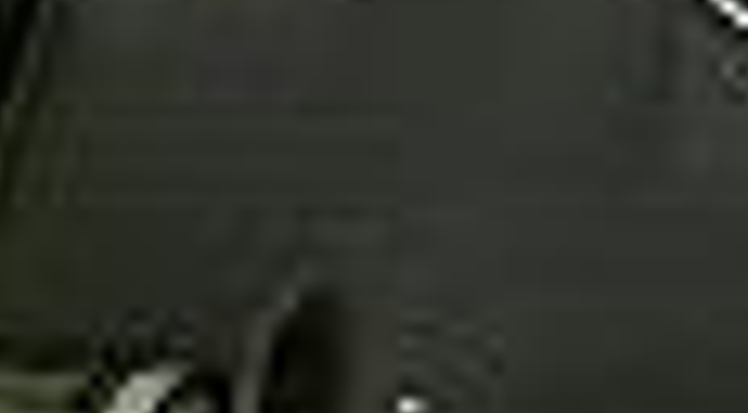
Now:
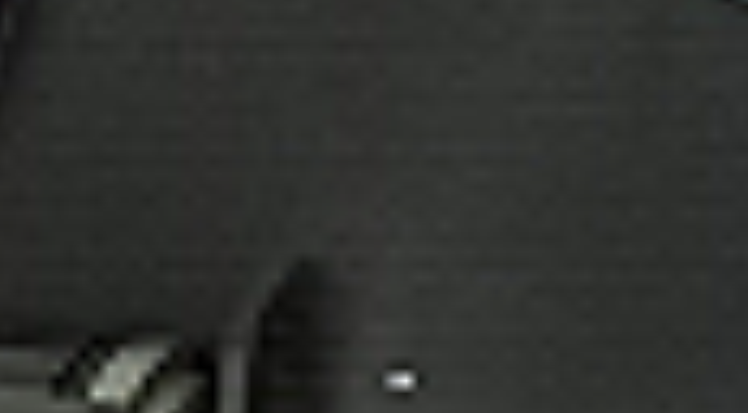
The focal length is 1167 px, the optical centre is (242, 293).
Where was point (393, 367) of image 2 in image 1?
[403, 394]
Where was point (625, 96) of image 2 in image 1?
[631, 129]
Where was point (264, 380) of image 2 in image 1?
[276, 406]
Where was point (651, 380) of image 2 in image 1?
[657, 407]
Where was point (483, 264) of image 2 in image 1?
[493, 292]
